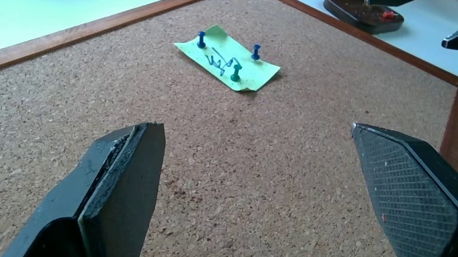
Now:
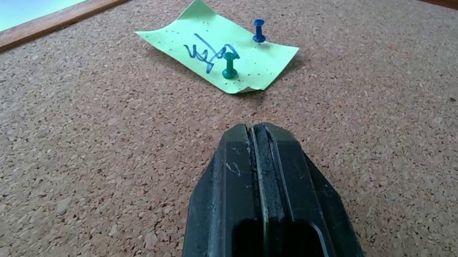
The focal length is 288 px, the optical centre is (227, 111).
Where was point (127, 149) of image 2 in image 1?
[174, 115]
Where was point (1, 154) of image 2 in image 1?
[99, 108]
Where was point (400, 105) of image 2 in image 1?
[336, 111]
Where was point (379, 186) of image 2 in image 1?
[314, 151]
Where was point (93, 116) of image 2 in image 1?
[150, 93]
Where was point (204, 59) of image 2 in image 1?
[219, 66]
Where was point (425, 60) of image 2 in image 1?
[359, 86]
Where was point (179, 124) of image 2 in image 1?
[204, 105]
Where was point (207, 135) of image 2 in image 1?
[221, 113]
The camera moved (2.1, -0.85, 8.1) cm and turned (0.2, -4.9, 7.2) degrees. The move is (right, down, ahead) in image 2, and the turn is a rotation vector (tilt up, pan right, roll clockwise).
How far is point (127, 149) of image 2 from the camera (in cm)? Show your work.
In image 1: (174, 115)
Lens distortion: small
Corrected for the turn = (174, 115) rotated by (-0.2, 4.9, -7.2) degrees = (200, 121)
Disparity in x = 200 - 127 = 73 px
Pixels from centre = 200 - 227 = -27 px
Depth = (focal length * move right - pixels from centre * move ahead) / disparity = (288 * 2.1 - (-27) * 8.1) / 73 = (604.8 - (-218.7)) / 73 = 823.5 / 73 = 11.3 cm
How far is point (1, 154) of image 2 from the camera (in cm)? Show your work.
In image 1: (99, 108)
Lens distortion: small
Corrected for the turn = (99, 108) rotated by (-0.2, 4.9, -7.2) degrees = (128, 123)
Disparity in x = 128 - 1 = 127 px
Pixels from centre = 128 - 227 = -99 px
Depth = (focal length * move right - pixels from centre * move ahead) / disparity = (288 * 2.1 - (-99) * 8.1) / 127 = (604.8 - (-801.9)) / 127 = 1406.7 / 127 = 11.1 cm
